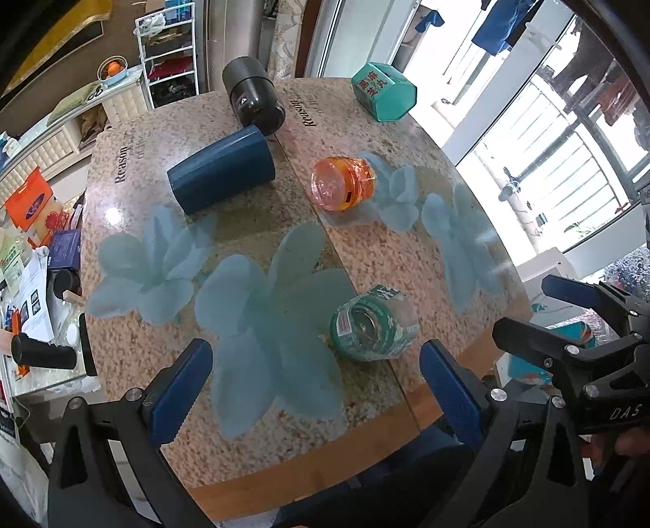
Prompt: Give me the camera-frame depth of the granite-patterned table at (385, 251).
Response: 12.0 in.

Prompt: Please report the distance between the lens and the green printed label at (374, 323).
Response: 7.6 in.

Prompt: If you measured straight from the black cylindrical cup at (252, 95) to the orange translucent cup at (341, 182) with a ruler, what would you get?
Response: 7.6 in.

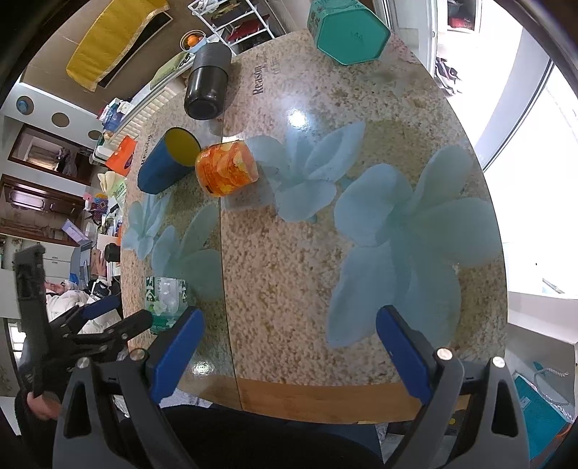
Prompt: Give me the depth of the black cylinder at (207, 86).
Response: 10.3 in.

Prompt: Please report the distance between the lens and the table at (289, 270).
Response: 9.2 in.

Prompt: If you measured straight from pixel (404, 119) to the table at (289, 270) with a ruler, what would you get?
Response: 8.7 in.

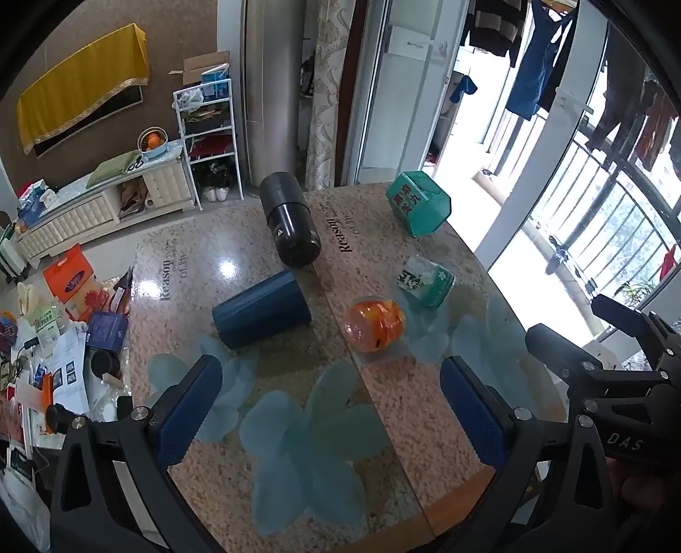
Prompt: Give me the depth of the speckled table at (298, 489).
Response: 9.1 in.

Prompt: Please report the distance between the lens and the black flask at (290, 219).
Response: 15.0 in.

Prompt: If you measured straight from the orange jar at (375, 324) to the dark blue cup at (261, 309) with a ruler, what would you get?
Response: 5.3 in.

